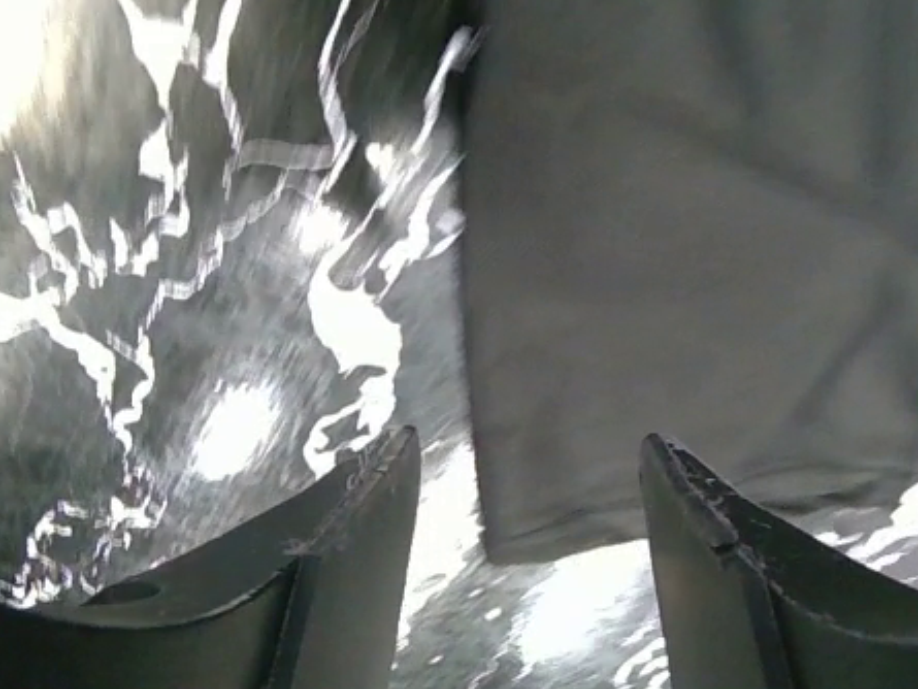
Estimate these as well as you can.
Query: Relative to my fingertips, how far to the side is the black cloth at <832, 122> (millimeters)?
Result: right 66
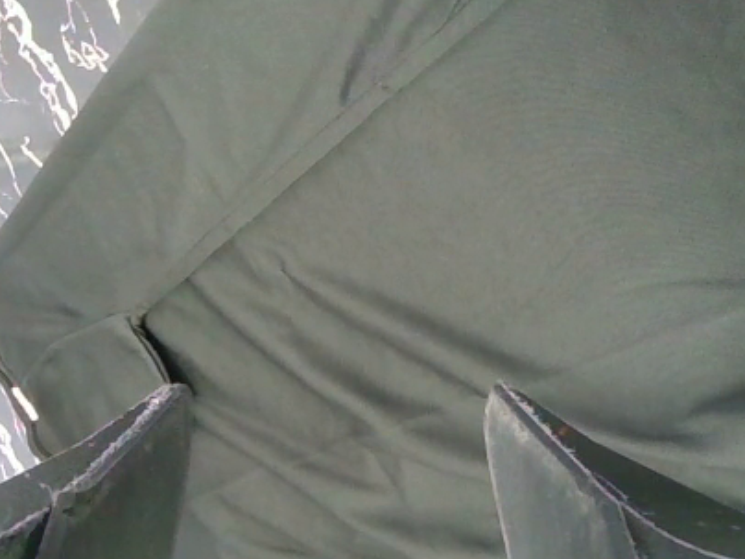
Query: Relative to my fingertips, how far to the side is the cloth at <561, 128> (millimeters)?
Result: right 83
